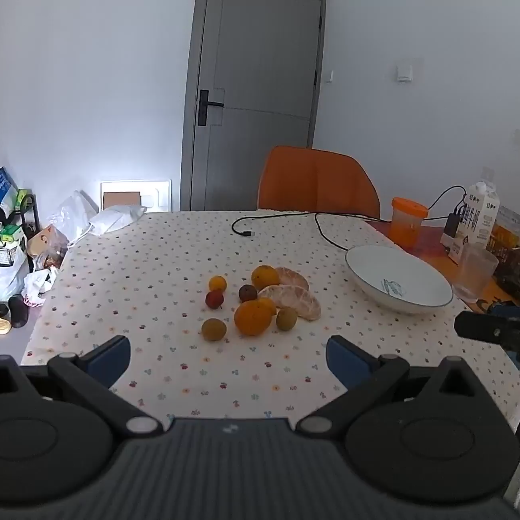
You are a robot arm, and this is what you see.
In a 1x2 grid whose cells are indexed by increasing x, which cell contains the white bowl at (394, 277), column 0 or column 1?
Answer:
column 1
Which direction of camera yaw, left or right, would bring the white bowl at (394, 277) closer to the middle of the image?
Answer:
right
